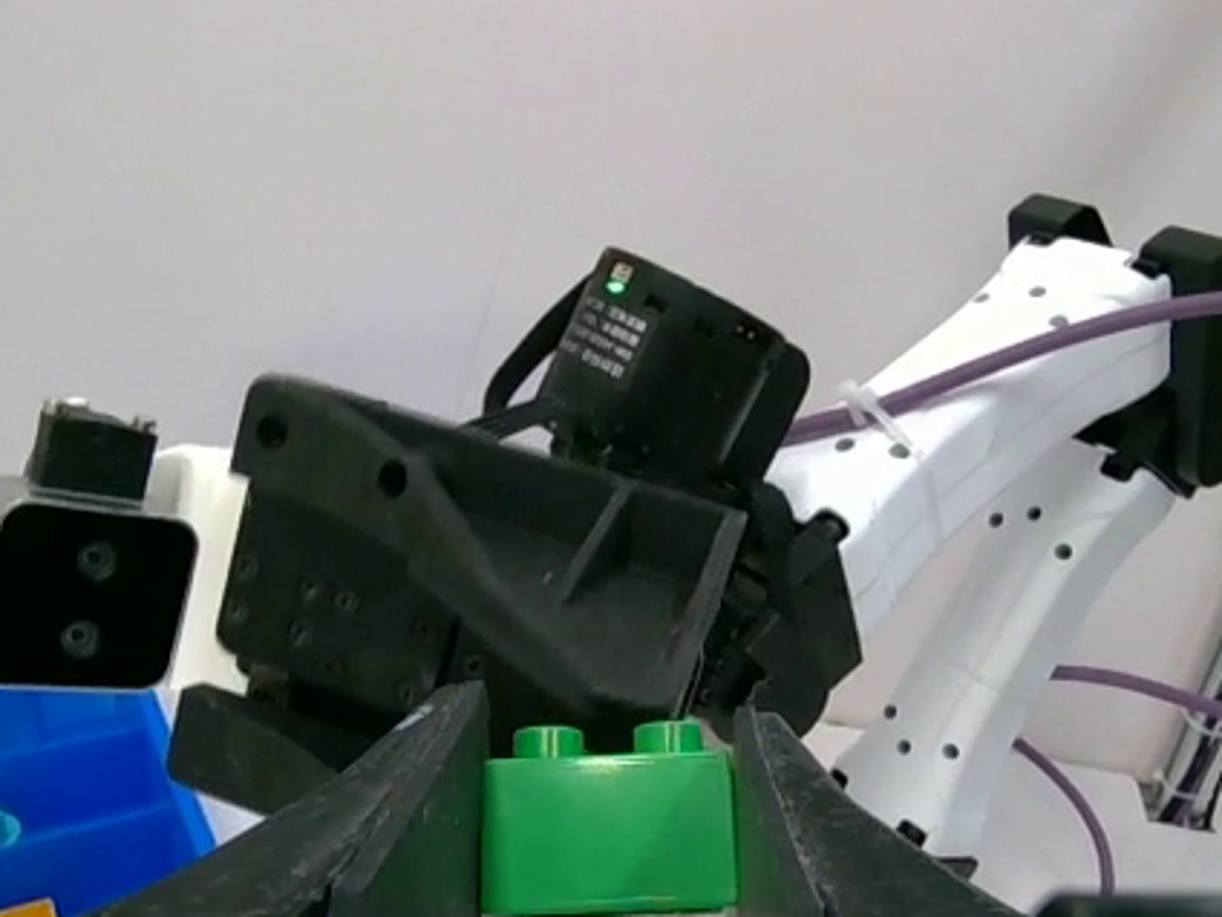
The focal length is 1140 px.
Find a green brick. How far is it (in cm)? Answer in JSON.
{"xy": [586, 834], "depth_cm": 13.9}
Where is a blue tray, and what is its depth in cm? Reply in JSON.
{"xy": [73, 762], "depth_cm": 65.2}
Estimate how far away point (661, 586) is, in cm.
21.7
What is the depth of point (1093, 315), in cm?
40.7
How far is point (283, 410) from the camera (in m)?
0.218
